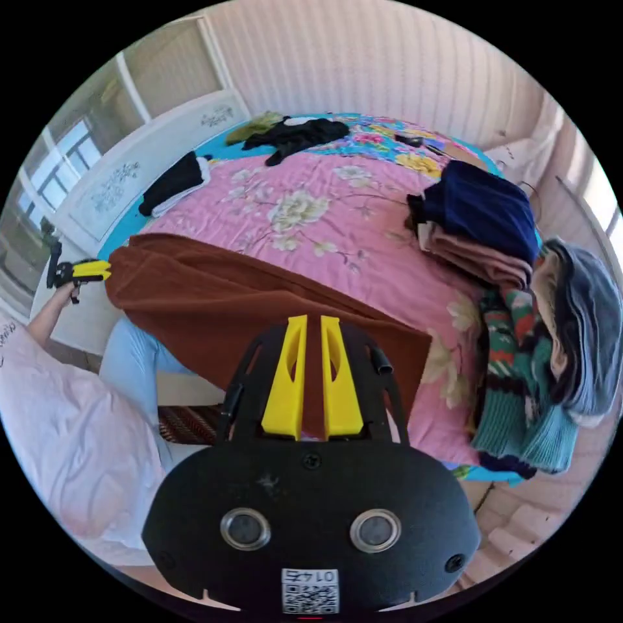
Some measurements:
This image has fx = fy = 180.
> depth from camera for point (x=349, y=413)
6.4 cm
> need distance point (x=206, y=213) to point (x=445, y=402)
76.4 cm
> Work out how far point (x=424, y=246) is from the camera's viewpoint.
33.0 cm
